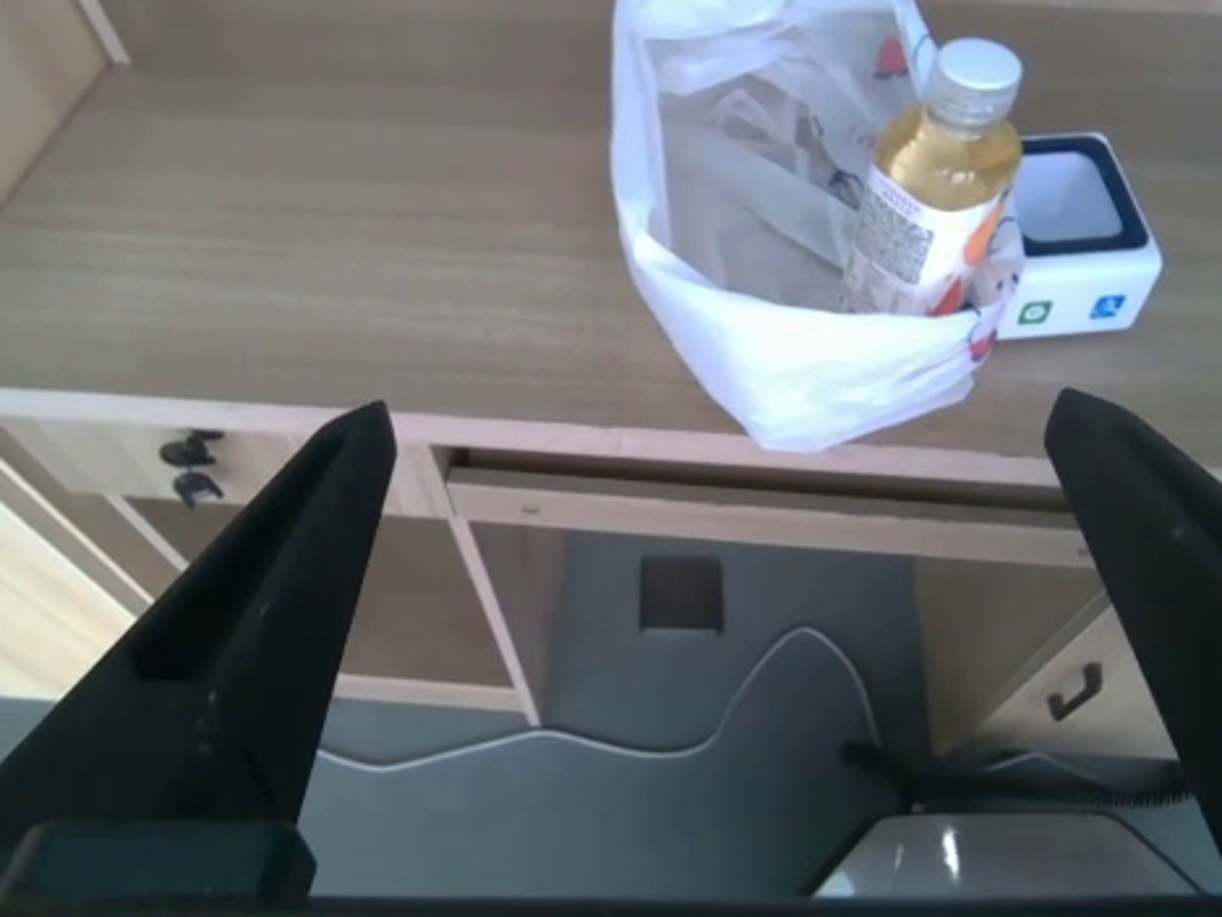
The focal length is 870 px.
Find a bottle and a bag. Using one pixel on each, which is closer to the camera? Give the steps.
Bottle: pixel (946, 155), depth ~ 37.1 cm
Bag: pixel (774, 66), depth ~ 56.4 cm
Depths: 37.1 < 56.4
Answer: bottle
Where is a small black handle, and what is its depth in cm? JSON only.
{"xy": [1064, 706], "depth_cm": 74.9}
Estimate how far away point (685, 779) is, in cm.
97.1
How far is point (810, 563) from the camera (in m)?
1.12
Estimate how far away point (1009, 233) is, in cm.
43.2
